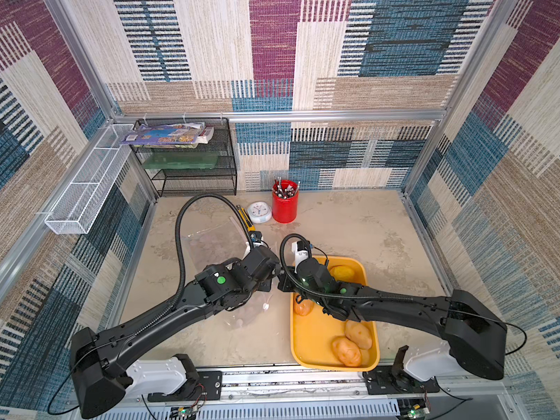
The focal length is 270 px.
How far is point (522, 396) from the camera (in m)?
0.724
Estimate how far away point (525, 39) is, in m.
0.678
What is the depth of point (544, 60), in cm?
63.2
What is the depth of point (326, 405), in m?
0.720
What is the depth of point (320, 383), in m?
0.766
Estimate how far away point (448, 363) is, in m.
0.505
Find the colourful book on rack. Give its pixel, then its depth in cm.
(178, 134), 83.3 cm
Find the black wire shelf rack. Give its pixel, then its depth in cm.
(205, 167), 95.6 cm
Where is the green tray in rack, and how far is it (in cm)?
(167, 159), 100.1 cm
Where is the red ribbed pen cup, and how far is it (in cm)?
(284, 199), 101.1 cm
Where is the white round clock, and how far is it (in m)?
(258, 212), 1.116 m
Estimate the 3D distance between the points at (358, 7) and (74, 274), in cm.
109.1
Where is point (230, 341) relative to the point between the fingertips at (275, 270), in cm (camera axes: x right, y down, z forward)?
-14.1, 22.3, 0.7
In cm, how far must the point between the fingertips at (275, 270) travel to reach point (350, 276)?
27.5
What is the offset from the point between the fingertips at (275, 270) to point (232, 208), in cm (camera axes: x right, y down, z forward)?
-10.4, -18.5, -19.9
